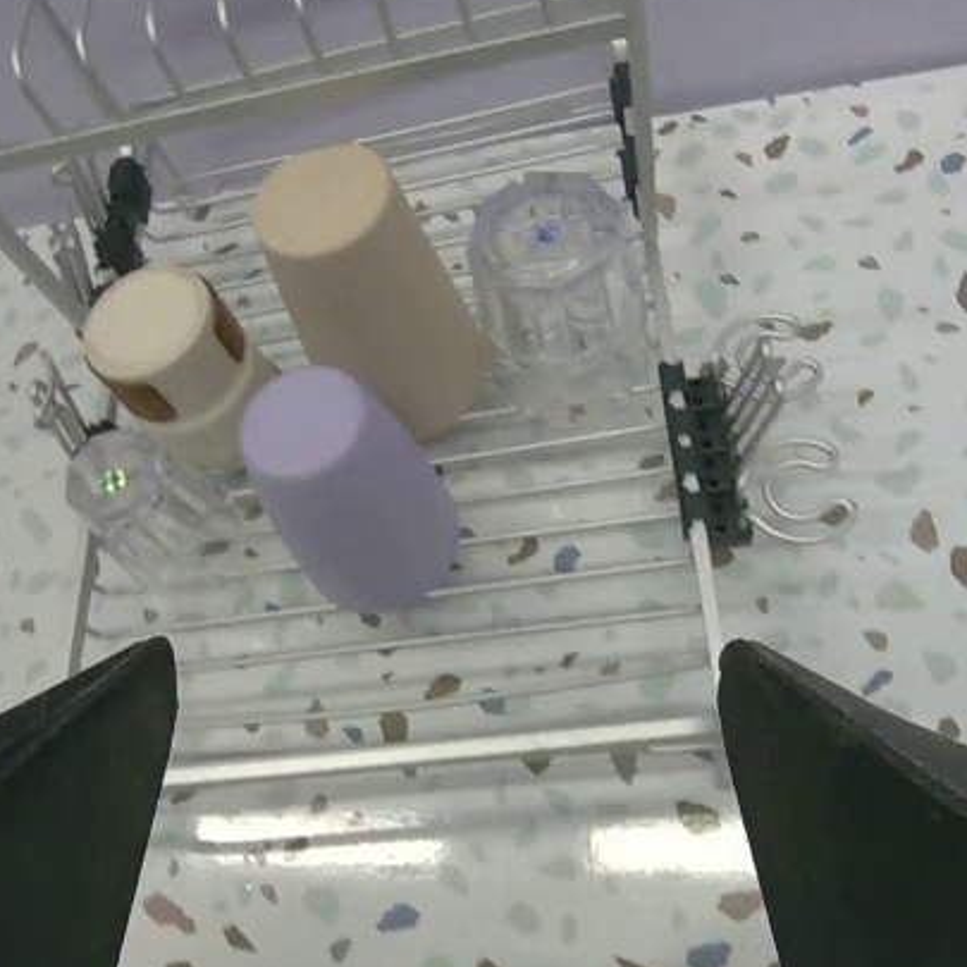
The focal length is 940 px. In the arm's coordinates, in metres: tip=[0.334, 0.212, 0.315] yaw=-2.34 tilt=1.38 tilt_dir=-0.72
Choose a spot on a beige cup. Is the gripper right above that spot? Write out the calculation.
Beige cup: pixel (373, 299)
Where the gripper would land: (630, 910)
Gap right in the picture: about -0.071 m
Gap up in the picture: about 0.221 m
Picture right, in the arm's axes = (cos(yaw), sin(yaw)) = (cos(-2.34), sin(-2.34)) = (-0.696, -0.718)
Picture up, in the arm's axes = (-sin(yaw), cos(yaw)) = (0.718, -0.696)
Move = gap right * picture right + gap up * picture up = -0.071 * (-0.696, -0.718) + 0.221 * (0.718, -0.696) = (0.208, -0.103) m
New position = tip + move = (0.334, 0.212) + (0.208, -0.103) = (0.542, 0.109) m
Distance to move = sqrt(0.208^2 + (-0.103)^2) = 0.232 m
Lined up (within 0.02 m)? 0.232 >= 0.02, so no
